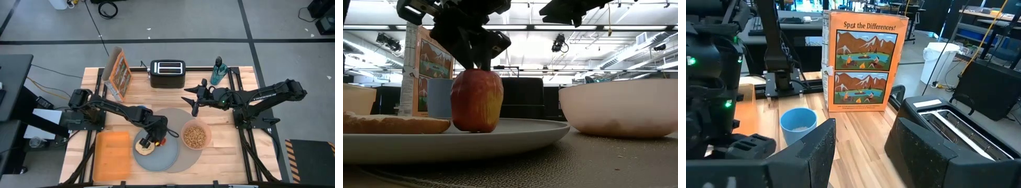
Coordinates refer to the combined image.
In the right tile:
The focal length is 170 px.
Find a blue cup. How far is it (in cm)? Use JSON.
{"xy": [799, 124], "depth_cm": 41.6}
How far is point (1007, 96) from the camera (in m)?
1.867
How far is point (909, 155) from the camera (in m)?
0.090
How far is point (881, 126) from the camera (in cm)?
52.4
